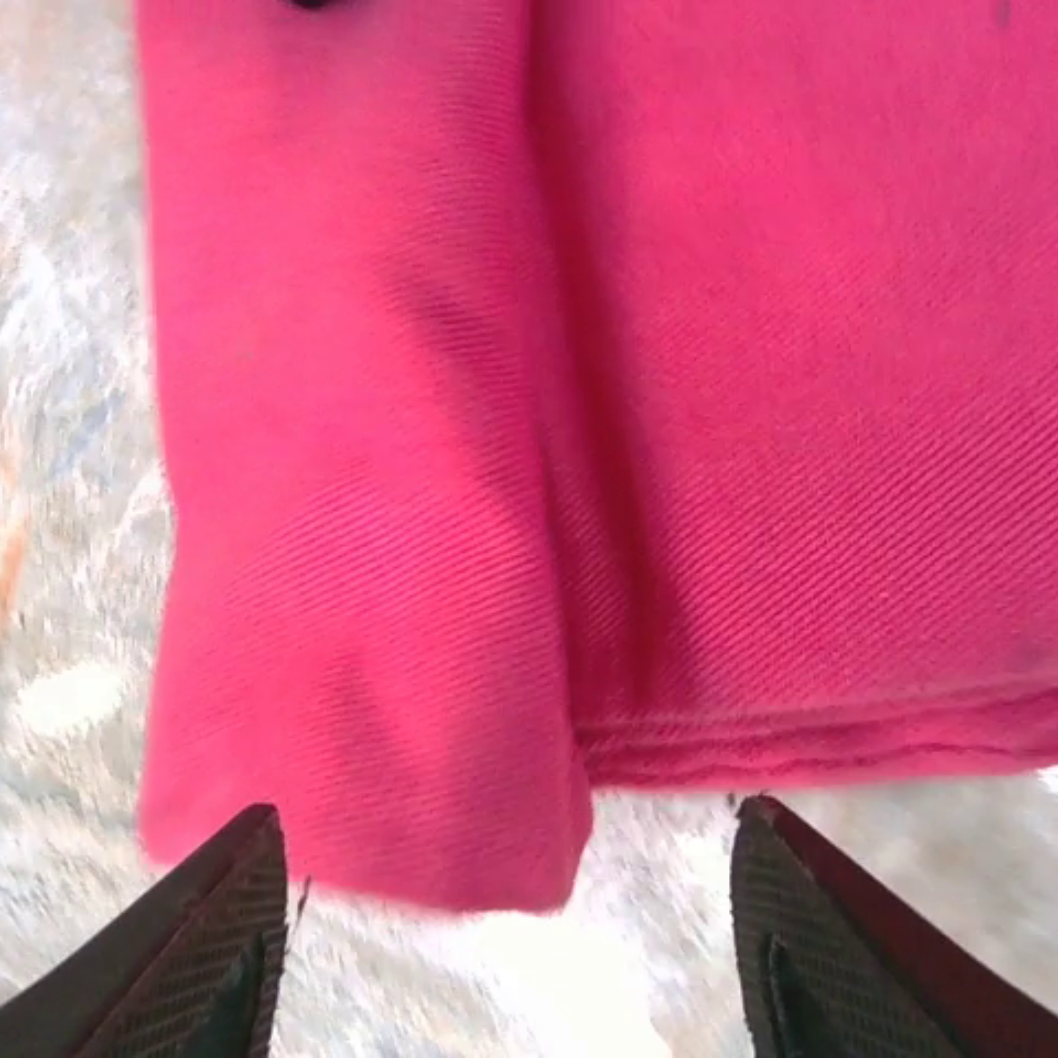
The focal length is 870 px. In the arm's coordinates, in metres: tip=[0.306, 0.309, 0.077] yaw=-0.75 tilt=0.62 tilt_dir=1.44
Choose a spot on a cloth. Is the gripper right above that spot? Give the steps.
Cloth: pixel (675, 384)
Going straight down, the gripper lands at: (612, 765)
Offset right in the picture ~ 0.009 m
Offset up in the picture ~ 0.061 m
Picture right, in the arm's axes = (cos(yaw), sin(yaw)) = (cos(-0.75), sin(-0.75)) = (0.732, -0.682)
Picture up, in the arm's axes = (-sin(yaw), cos(yaw)) = (0.682, 0.732)
Move = offset right * picture right + offset up * picture up = 0.009 * (0.732, -0.682) + 0.061 * (0.682, 0.732) = (0.048, 0.039) m
Goal = tip + move = (0.306, 0.309) + (0.048, 0.039) = (0.354, 0.348) m
Distance to move = sqrt(0.048**2 + 0.039**2) = 0.062 m
Lined up (within 0.02 m)? 0.062 >= 0.02, so no
